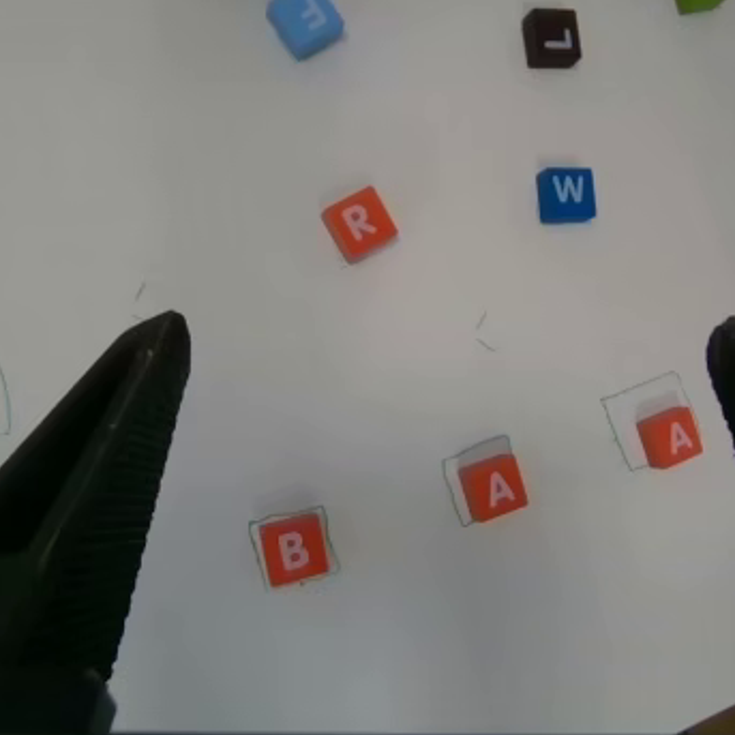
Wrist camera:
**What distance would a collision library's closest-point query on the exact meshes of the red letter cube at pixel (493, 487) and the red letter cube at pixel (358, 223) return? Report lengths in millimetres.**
125 millimeters

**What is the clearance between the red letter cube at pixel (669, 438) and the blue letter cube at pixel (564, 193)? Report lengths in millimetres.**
122 millimeters

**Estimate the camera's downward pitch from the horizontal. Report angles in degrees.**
76 deg

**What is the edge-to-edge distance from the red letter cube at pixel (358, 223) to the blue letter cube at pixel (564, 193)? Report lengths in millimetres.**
93 millimeters

